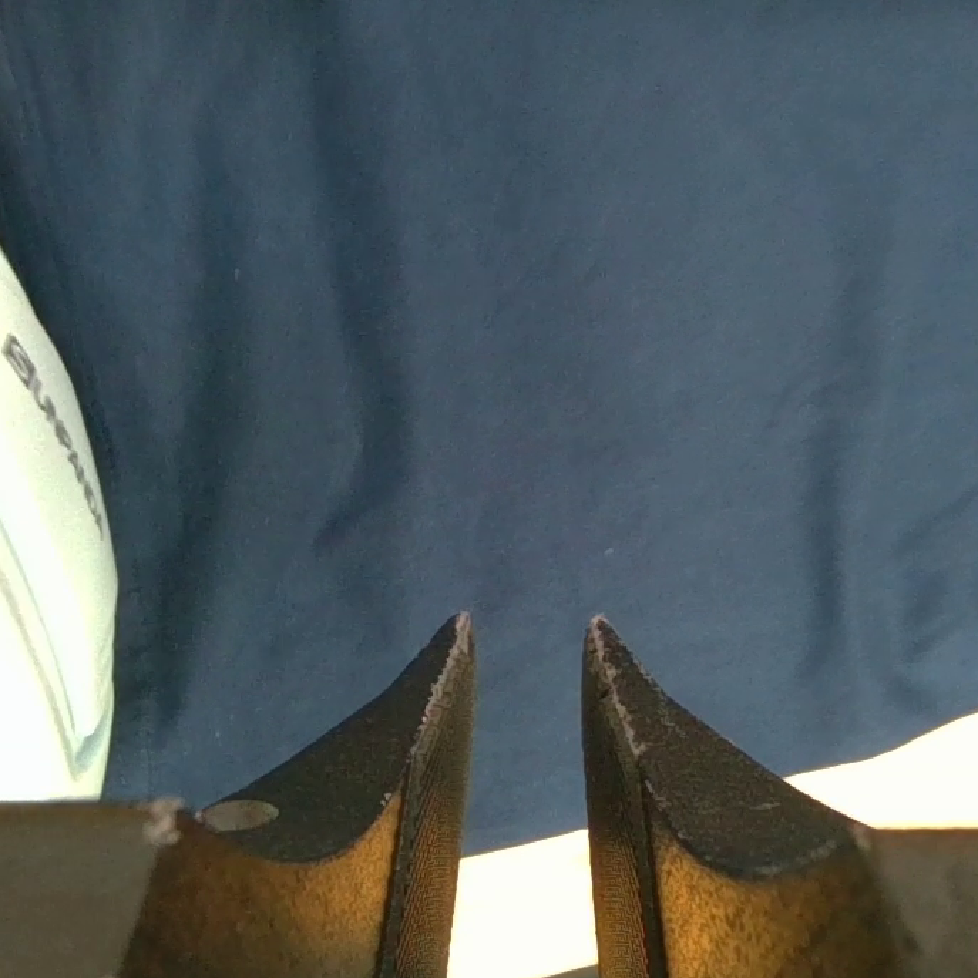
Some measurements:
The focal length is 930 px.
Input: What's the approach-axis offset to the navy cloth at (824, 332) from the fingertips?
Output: 11.8 centimetres
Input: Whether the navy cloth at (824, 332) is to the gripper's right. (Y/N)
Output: Y
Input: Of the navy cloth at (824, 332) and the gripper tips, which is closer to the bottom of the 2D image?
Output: the gripper tips
